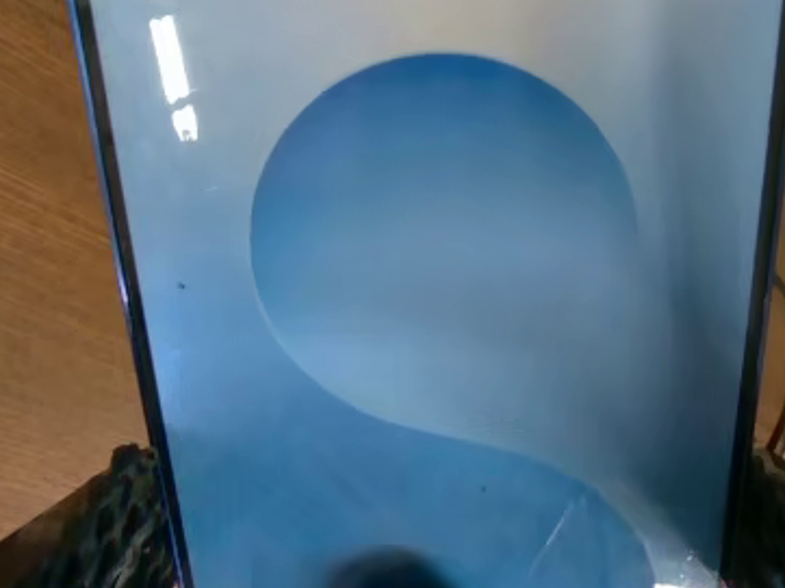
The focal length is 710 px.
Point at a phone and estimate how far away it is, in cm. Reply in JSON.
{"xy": [439, 55], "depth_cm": 7.8}
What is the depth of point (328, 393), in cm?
8.6
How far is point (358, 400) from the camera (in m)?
0.09
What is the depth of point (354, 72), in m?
0.08
